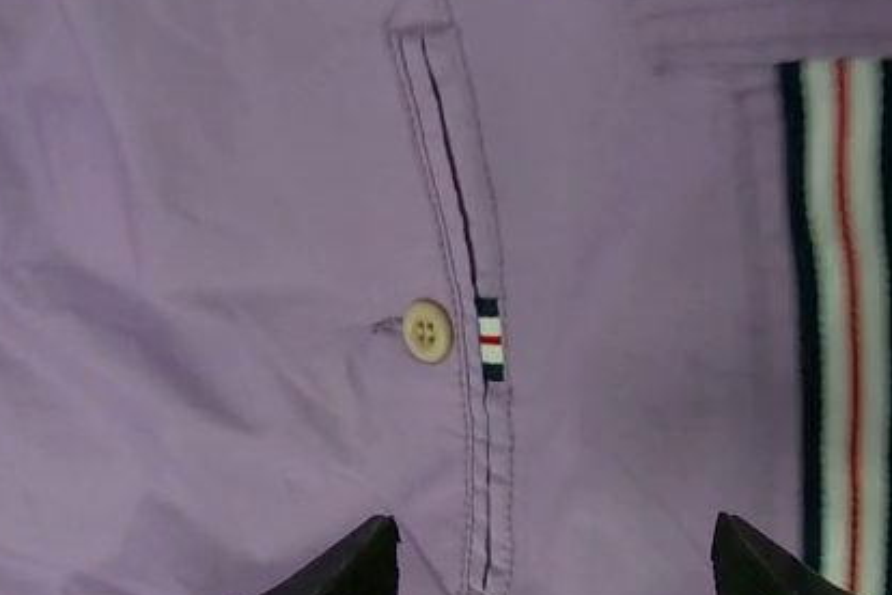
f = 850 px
- If a marble started at the trousers @ x=201, y=225 and rolled straight toward the right edge of the photo, would it cross the photo's centre line?
[a] yes
[b] no
- a
- Between the trousers @ x=201, y=225 and the image centre, which has the smaller pixel x-coordinate, the centre or the object?
[a] the object
[b] the centre
- a
